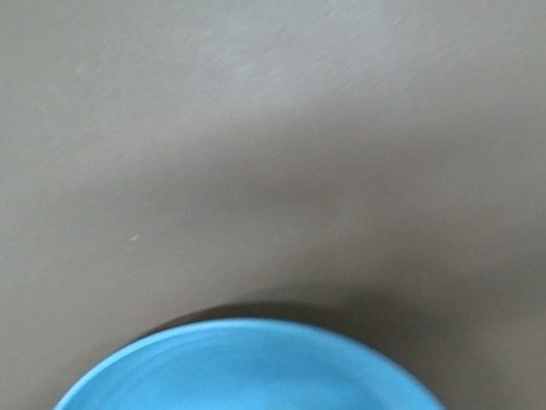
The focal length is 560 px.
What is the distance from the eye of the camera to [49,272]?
23.5cm

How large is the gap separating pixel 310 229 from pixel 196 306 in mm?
59

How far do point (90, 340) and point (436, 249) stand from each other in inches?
6.03

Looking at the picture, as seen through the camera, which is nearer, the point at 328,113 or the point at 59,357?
the point at 328,113

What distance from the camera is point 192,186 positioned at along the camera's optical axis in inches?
8.86

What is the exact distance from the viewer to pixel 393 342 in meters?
0.232

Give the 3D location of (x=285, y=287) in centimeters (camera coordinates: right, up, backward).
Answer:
(0.5, -3.5, -23.0)

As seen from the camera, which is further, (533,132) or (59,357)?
(59,357)

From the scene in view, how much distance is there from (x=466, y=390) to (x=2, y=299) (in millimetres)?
206

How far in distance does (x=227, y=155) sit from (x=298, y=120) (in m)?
0.031

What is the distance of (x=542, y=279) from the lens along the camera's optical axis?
0.224m

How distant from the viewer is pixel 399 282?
0.745 feet

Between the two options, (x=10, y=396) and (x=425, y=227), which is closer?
(x=425, y=227)

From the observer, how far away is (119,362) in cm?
21.6

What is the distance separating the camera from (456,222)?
0.727 feet

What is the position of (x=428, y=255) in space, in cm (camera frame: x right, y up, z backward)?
(6.4, -2.1, -22.5)

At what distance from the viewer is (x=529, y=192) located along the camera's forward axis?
0.218 m

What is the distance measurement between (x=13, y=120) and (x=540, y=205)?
0.696 ft

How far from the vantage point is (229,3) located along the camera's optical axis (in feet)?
0.697

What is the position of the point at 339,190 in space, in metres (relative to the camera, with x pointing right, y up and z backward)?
(0.027, 0.005, -0.222)
